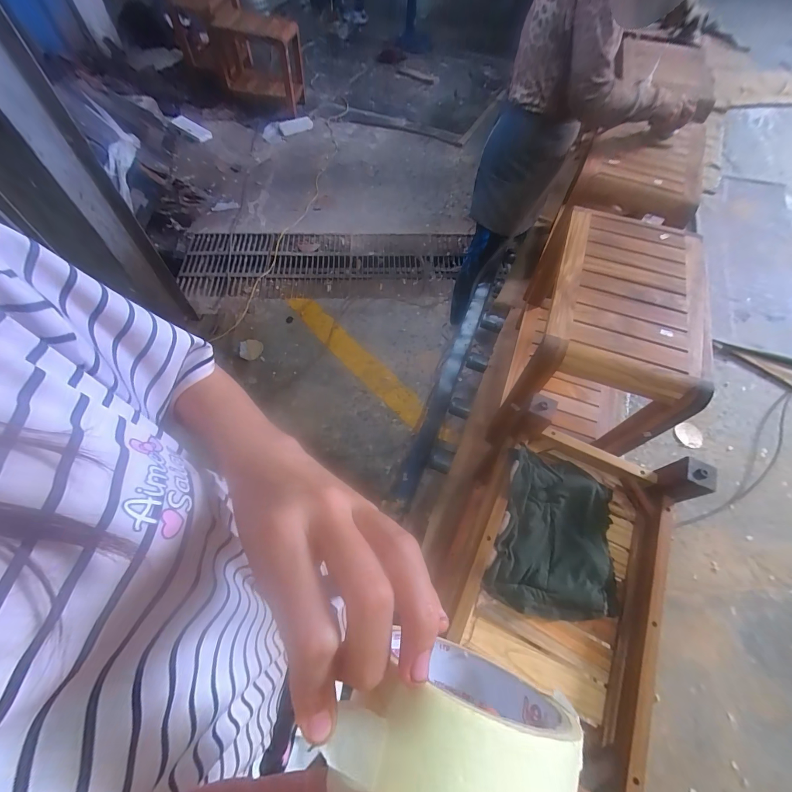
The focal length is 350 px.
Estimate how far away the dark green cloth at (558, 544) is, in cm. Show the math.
Edge pixels: (549, 457), (550, 620)
Real size ~ 27.4 cm
Size in pixels = sqrt((550 - 549)**2 + (620 - 457)**2) = 163 px
Depth = focal length * real size / size in pixels = 350 * 27.4 / 163 = 58.8 cm
